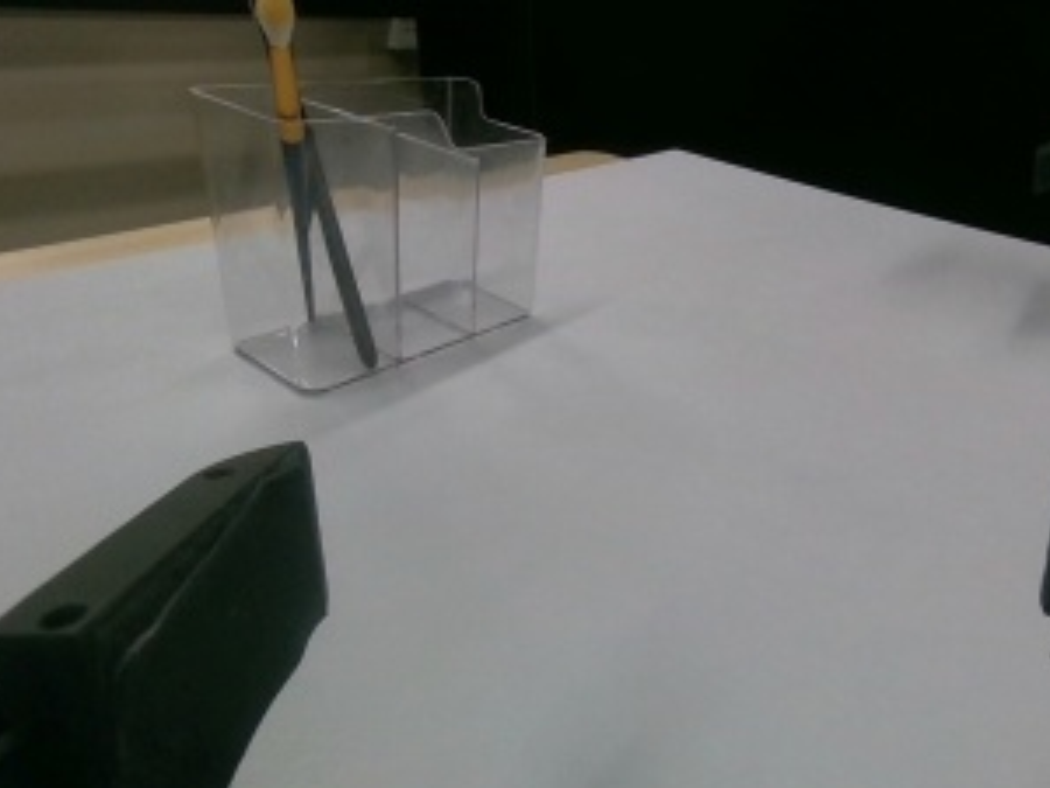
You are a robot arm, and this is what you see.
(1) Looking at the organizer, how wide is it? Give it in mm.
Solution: 132
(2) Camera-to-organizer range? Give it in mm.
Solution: 287
